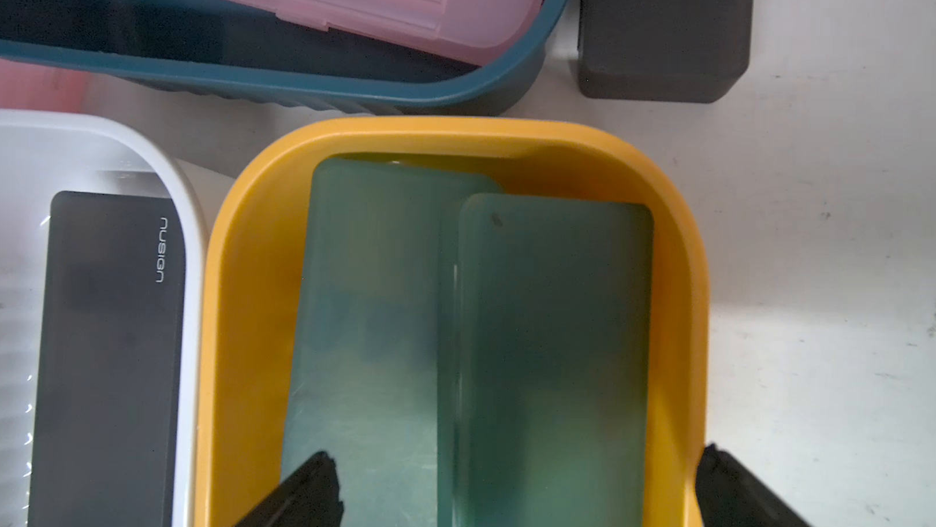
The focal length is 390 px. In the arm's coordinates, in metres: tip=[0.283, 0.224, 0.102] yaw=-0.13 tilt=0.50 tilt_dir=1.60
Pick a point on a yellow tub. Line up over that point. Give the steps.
Yellow tub: at (567, 160)
Spot straight below the gripper: (521, 449)
Offset right in the image ≈ 0.013 m
Offset up in the image ≈ 0.080 m
Image right, in the arm's axes = (cos(yaw), sin(yaw)) = (cos(-0.13), sin(-0.13)) = (0.992, -0.130)
Image up, in the arm's axes = (-sin(yaw), cos(yaw)) = (0.130, 0.992)
Move = offset right × image right + offset up × image up = 0.013 × (0.992, -0.130) + 0.080 × (0.130, 0.992) = (0.023, 0.078) m
New position = tip + move = (0.283, 0.224) + (0.023, 0.078) = (0.306, 0.302) m
Length of the move = √(0.023² + 0.078²) = 0.081 m
Lined up already (within 0.02 m)? 0.081 ≥ 0.02, so no
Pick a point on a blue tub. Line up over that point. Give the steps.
Blue tub: at (55, 6)
Spot straight below the gripper: (521, 449)
Offset right in the image ≈ -0.211 m
Offset up in the image ≈ 0.151 m
Image right, in the arm's axes = (cos(yaw), sin(yaw)) = (cos(-0.13), sin(-0.13)) = (0.992, -0.130)
Image up, in the arm's axes = (-sin(yaw), cos(yaw)) = (0.130, 0.992)
Move = offset right × image right + offset up × image up = -0.211 × (0.992, -0.130) + 0.151 × (0.130, 0.992) = (-0.190, 0.177) m
New position = tip + move = (0.283, 0.224) + (-0.190, 0.177) = (0.093, 0.401) m
Length of the move = √((-0.190)² + 0.177²) = 0.260 m
Lined up already (within 0.02 m)? 0.260 ≥ 0.02, so no
